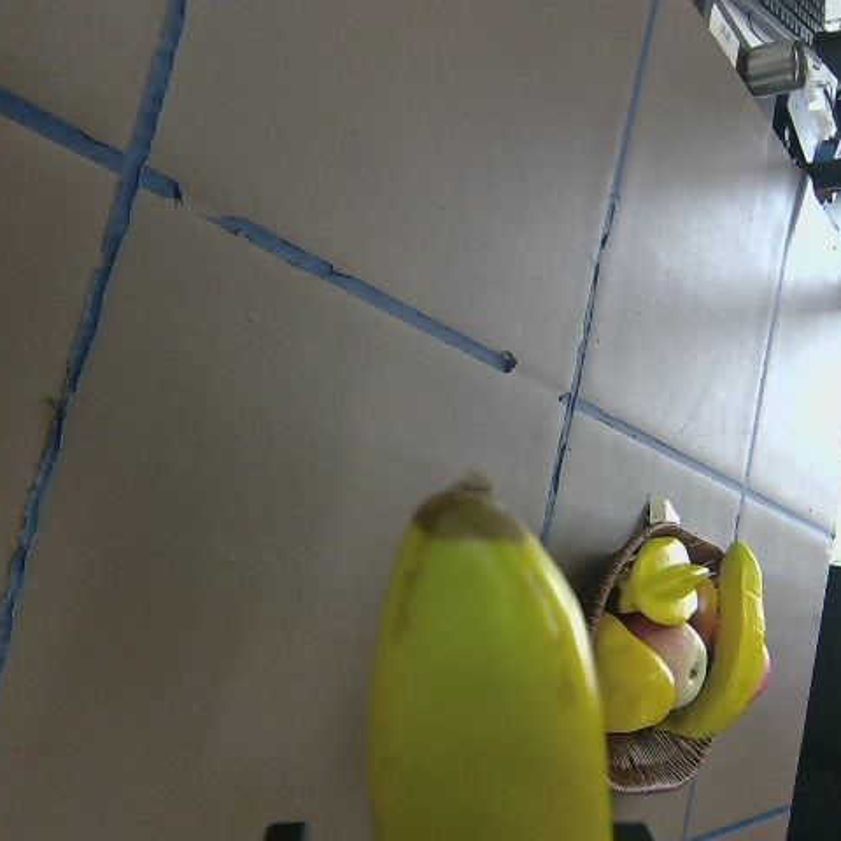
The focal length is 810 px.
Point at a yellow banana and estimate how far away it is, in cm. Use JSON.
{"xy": [727, 691], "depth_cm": 68.5}
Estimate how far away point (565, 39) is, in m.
0.600
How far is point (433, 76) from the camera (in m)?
0.499
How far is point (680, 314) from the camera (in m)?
0.779
